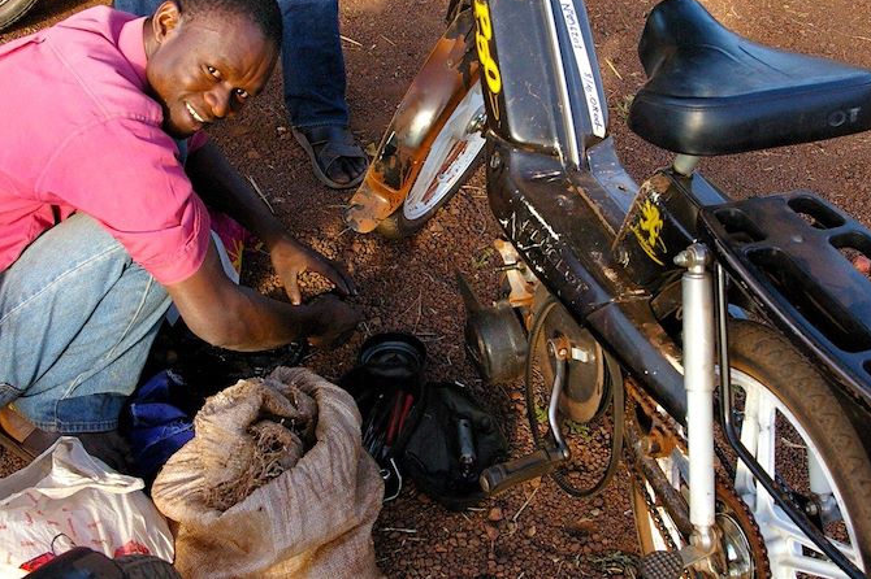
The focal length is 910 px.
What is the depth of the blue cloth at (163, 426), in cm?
239.1
